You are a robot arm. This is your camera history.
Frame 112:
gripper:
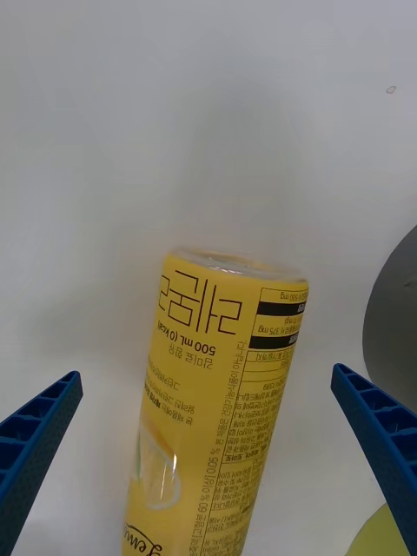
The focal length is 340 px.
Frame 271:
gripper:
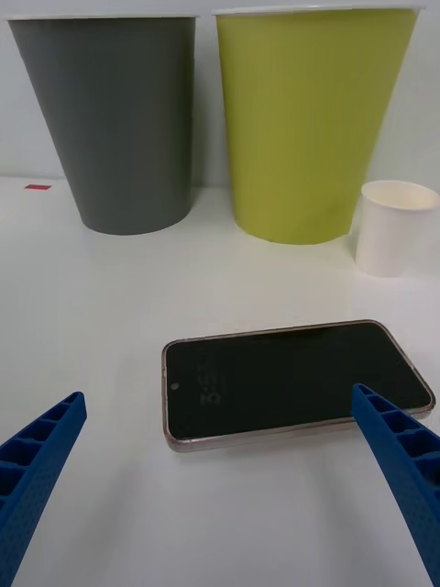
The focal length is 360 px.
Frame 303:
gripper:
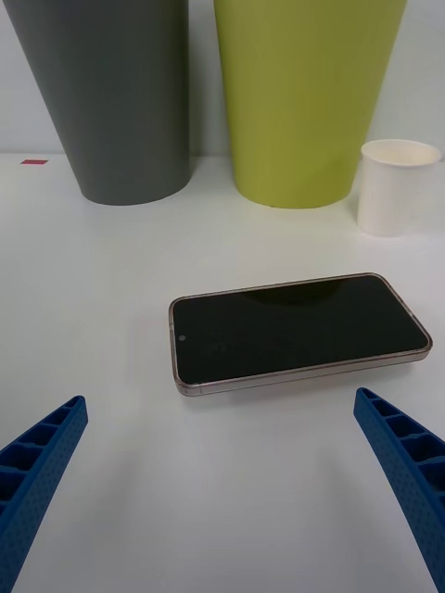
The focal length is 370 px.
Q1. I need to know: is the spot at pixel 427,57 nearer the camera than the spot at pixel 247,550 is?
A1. no

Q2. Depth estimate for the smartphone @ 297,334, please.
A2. 9.3in

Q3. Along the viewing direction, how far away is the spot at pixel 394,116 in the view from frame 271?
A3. 19.0in

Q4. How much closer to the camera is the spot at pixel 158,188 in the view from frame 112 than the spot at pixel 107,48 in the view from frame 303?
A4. 7.2in

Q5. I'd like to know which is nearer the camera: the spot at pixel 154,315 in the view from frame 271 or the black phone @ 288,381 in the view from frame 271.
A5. the black phone @ 288,381 in the view from frame 271

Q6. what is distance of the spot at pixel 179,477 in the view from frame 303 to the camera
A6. 8.1in

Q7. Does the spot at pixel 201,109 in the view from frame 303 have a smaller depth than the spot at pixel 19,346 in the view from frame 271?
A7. no

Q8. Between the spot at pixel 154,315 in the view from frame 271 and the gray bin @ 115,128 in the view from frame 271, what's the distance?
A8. 8.1in

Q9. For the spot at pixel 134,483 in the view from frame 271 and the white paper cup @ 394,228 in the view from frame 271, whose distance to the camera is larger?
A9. the white paper cup @ 394,228 in the view from frame 271

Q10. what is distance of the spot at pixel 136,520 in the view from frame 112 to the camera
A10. 5.9in

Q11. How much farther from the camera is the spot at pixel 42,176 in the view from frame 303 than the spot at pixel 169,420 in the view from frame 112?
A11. 16.8in

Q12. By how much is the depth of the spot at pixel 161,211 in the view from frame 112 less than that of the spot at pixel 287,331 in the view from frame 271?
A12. 3.7in

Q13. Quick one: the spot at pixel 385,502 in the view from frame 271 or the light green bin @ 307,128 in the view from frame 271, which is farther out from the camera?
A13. the light green bin @ 307,128 in the view from frame 271

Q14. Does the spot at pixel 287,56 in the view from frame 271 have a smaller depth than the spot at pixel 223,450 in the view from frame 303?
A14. no

